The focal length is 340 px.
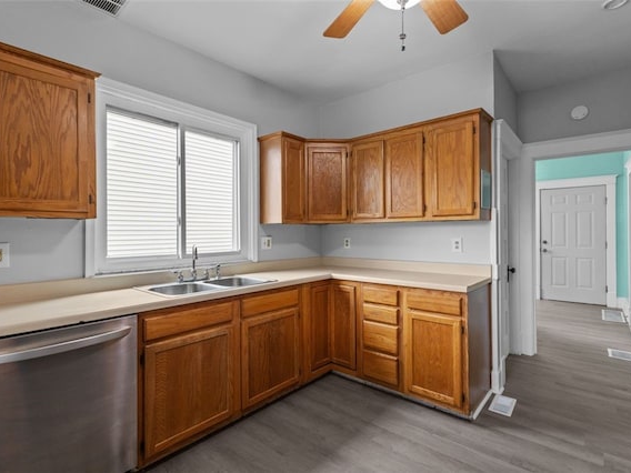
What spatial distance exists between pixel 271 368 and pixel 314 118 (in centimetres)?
280

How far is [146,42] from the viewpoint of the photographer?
2465 mm

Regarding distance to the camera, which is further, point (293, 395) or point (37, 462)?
point (293, 395)

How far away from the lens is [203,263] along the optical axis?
2853mm

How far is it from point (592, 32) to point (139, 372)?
12.6ft

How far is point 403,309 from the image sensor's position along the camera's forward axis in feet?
8.46

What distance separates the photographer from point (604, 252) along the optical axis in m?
5.47

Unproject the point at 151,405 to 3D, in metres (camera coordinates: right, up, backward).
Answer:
(-0.89, -0.92, -1.83)

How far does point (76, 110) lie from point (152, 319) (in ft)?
4.02

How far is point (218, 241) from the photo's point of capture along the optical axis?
303 centimetres

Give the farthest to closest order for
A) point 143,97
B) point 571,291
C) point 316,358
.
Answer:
point 571,291
point 316,358
point 143,97

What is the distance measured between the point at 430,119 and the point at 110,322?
2803mm

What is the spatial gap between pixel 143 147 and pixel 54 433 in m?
1.84

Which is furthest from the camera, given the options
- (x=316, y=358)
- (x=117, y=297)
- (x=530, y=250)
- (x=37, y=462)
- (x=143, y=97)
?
(x=530, y=250)

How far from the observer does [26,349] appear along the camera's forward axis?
1414mm

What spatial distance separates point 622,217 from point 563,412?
4538 mm

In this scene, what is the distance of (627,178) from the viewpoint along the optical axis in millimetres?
4986

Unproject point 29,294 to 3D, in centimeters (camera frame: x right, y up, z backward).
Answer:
(-161, -33, -192)

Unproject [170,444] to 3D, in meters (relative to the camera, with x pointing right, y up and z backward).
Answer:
(-0.82, -1.17, -1.91)

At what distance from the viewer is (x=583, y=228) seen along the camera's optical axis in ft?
18.5

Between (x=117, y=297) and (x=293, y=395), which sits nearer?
(x=117, y=297)

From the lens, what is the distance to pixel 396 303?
2.62 metres
